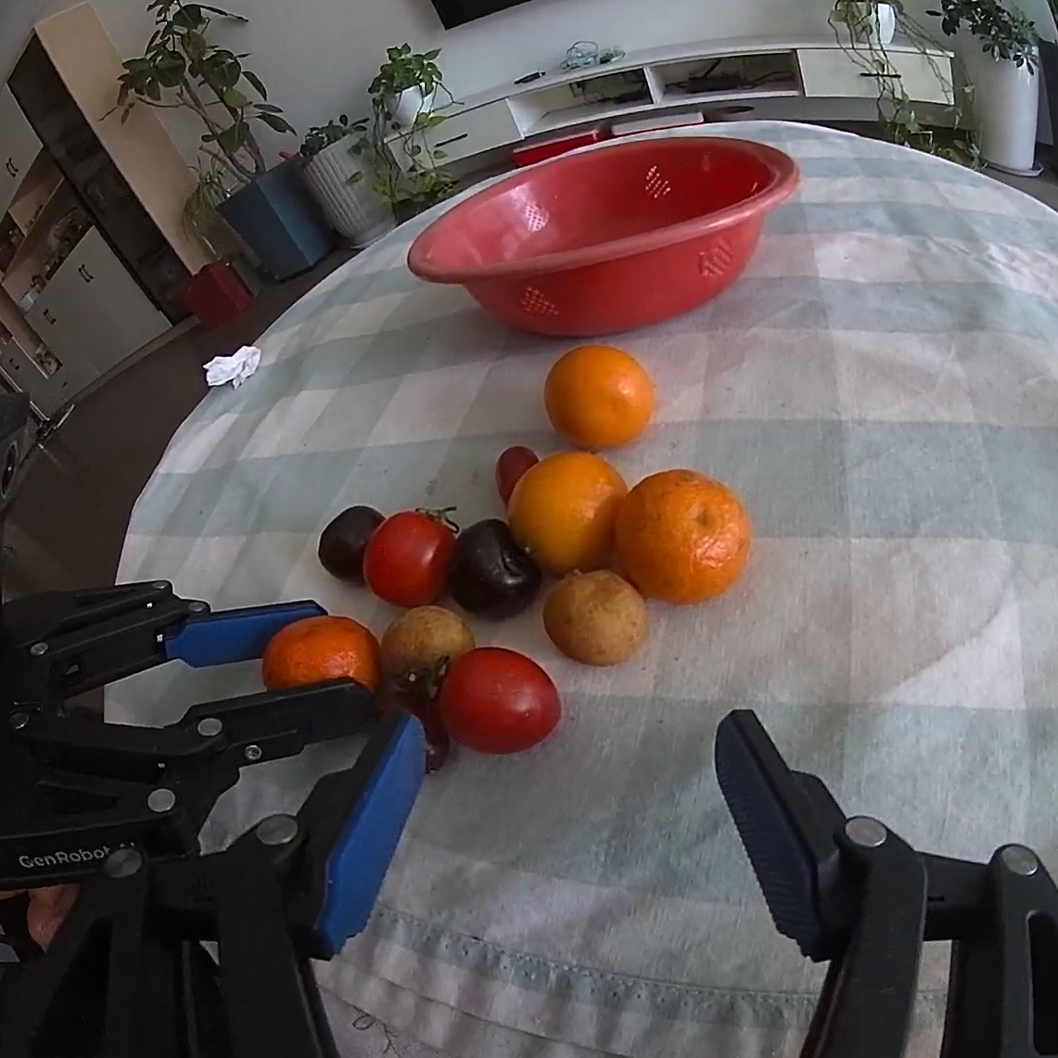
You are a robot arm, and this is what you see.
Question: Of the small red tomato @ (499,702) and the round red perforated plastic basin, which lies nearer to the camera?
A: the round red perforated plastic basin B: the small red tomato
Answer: B: the small red tomato

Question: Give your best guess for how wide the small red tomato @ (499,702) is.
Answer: 0.031 meters.

